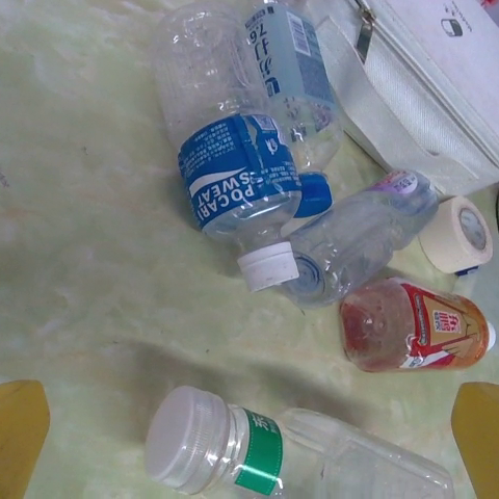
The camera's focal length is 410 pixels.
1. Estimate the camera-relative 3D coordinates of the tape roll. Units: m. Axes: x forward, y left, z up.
(0.361, -0.191, 0.013)
